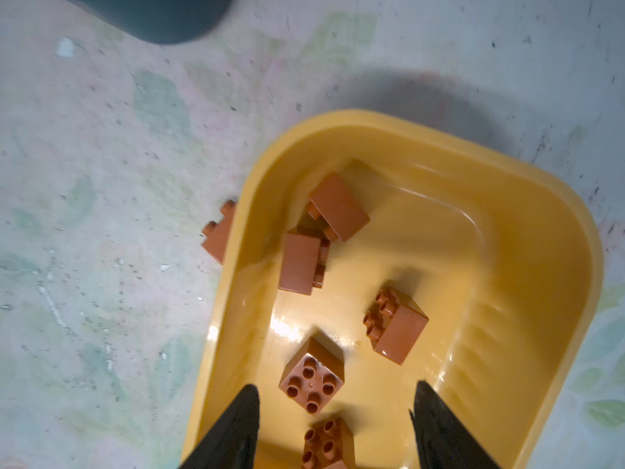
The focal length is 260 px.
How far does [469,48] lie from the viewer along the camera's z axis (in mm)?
159

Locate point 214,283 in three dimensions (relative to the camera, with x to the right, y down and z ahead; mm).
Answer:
(-67, 33, 189)

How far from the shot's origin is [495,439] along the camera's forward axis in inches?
5.59

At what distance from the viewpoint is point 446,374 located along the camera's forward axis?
18.1 centimetres

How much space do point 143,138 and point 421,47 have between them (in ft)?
0.597

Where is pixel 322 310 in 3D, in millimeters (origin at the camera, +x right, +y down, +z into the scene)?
(8, 50, 183)

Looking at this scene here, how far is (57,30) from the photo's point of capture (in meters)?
0.178

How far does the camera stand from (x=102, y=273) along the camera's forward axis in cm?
19.3

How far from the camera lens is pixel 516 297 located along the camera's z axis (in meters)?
0.148

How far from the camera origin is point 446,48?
0.526 feet

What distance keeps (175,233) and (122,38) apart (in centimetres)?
11.4

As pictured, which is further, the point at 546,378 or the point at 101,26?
the point at 101,26

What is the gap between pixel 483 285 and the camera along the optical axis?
6.72 inches

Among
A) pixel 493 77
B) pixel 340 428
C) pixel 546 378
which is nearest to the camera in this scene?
pixel 546 378

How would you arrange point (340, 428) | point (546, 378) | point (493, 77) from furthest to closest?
1. point (340, 428)
2. point (493, 77)
3. point (546, 378)

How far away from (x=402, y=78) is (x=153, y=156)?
6.51 inches

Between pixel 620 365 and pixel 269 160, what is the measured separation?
281 mm

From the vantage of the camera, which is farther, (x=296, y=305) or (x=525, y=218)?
(x=296, y=305)

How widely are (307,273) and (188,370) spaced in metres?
0.126

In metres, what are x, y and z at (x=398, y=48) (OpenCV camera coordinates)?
(0.053, -0.106, 0.162)

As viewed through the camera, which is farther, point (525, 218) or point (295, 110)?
point (295, 110)

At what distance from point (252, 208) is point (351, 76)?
0.109 meters

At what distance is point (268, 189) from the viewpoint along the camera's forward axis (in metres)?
0.124
